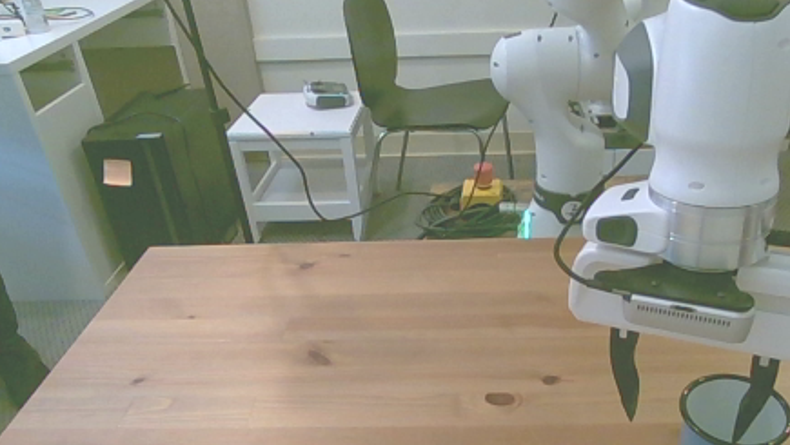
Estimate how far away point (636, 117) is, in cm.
50.4
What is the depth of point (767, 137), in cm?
44.0
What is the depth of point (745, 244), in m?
0.47
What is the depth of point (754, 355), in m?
0.53
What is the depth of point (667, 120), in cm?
45.8
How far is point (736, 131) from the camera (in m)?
0.43
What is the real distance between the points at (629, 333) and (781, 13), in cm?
25.8
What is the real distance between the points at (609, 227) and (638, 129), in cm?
7.3
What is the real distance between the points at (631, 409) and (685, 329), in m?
0.10
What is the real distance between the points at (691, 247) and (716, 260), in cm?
1.9
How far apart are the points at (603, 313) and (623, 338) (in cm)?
3.0
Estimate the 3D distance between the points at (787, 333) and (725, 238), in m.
0.09
